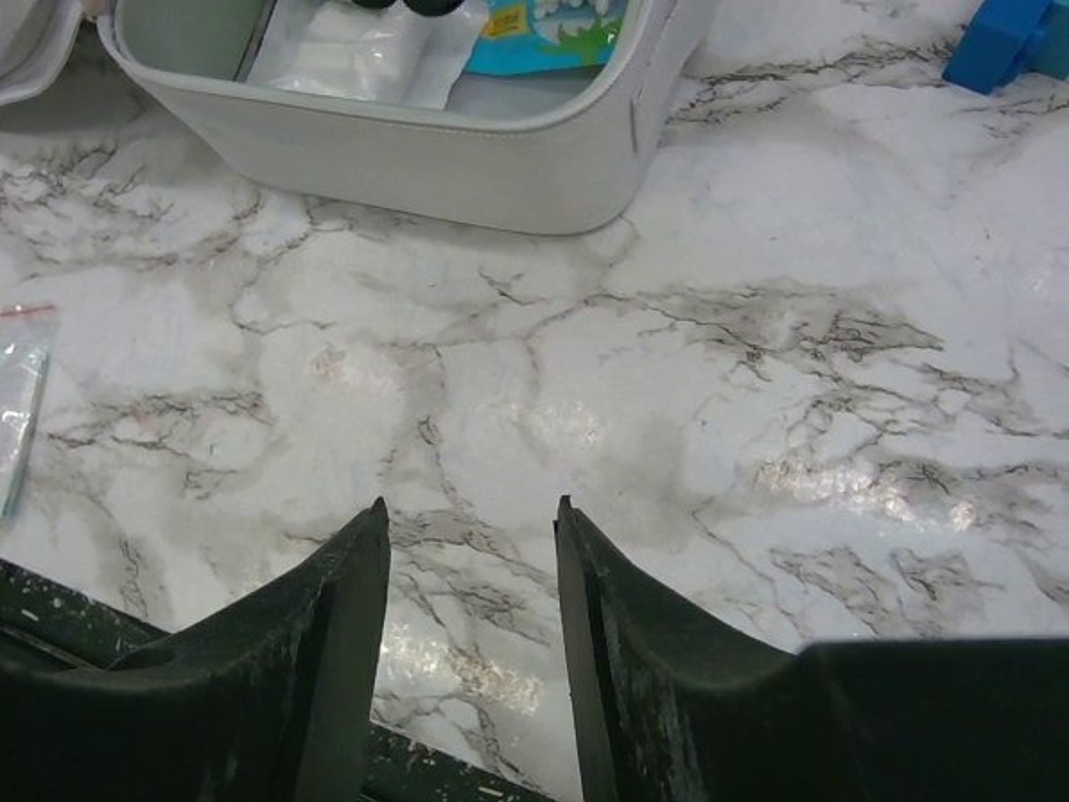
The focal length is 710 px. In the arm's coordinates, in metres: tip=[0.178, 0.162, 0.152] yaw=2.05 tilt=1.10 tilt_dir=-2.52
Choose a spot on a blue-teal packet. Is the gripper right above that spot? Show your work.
Blue-teal packet: at (528, 36)
Spot straight below the gripper: (580, 554)
Gap right in the image ≈ -0.010 m
Gap up in the image ≈ 0.219 m
Image right, in the arm's axes = (cos(yaw), sin(yaw)) = (cos(2.05), sin(2.05)) = (-0.461, 0.887)
Image up, in the arm's axes = (-sin(yaw), cos(yaw)) = (-0.887, -0.461)
Move = gap right · image right + gap up · image up = -0.010 · (-0.461, 0.887) + 0.219 · (-0.887, -0.461) = (-0.190, -0.110) m
Target = tip + move = (0.178, 0.162) + (-0.190, -0.110) = (-0.012, 0.052) m
Length of the move = √((-0.190)² + (-0.110)²) = 0.220 m
Lined up (within 0.02 m)? 0.220 ≥ 0.02, so no
